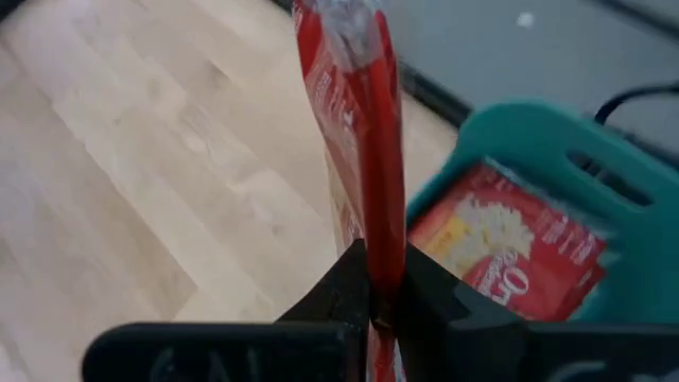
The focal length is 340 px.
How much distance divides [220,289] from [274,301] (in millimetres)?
60

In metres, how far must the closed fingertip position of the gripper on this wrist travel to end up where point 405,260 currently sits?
0.024

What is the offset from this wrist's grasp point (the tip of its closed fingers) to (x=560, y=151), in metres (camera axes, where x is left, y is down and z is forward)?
(-0.132, -0.046, 0.112)

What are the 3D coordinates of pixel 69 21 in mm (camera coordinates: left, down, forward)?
(399, -252, 500)

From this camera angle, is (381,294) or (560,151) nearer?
(381,294)

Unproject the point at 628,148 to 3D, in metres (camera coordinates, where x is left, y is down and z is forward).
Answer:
(-0.166, -0.026, 0.196)

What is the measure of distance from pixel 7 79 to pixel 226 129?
371 millimetres

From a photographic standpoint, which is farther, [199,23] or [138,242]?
[199,23]

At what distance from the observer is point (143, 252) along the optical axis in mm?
374

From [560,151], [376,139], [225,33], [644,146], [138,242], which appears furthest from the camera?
[225,33]

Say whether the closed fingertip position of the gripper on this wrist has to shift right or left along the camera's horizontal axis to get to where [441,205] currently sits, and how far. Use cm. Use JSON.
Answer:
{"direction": "right", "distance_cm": 5.9}

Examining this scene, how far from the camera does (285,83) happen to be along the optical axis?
1.305 feet

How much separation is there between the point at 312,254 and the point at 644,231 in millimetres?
257

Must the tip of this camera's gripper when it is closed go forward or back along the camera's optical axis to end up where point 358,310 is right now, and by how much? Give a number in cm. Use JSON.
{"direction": "back", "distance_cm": 4.7}

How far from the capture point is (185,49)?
1.451 feet

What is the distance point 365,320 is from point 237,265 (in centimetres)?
31.0

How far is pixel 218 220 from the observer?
367mm

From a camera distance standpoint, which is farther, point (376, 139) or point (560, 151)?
point (560, 151)

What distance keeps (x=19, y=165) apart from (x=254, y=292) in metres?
0.374

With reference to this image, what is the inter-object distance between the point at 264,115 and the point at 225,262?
0.551ft

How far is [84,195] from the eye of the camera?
409 millimetres

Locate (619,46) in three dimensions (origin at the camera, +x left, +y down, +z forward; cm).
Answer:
(-28.9, -15.3, 35.3)

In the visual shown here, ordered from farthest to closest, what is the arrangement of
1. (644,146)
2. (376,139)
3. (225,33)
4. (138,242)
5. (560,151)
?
(225,33)
(138,242)
(644,146)
(560,151)
(376,139)

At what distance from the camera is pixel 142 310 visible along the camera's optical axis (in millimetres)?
356

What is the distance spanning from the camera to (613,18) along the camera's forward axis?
14.31 inches

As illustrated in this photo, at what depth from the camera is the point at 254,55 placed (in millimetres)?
418

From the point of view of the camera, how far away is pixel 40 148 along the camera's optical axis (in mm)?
444
